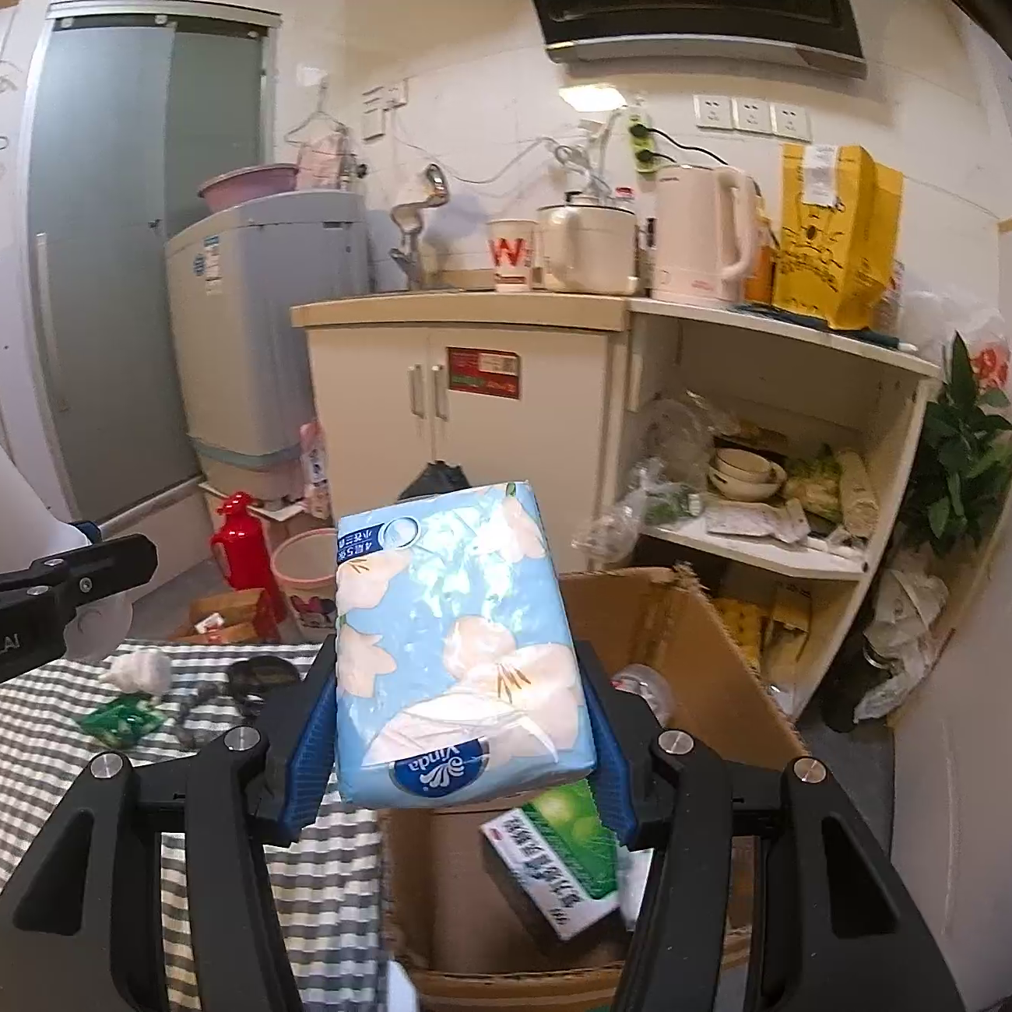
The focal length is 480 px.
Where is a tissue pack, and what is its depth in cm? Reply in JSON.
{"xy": [455, 655], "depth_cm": 9.6}
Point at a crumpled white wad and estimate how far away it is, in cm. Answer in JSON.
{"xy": [140, 667], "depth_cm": 36.0}
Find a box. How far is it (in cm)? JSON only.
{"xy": [715, 648], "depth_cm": 30.0}
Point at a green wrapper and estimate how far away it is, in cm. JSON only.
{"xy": [120, 720], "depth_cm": 31.9}
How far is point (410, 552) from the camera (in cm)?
11.2
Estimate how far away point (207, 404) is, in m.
1.178
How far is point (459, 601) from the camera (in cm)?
10.3
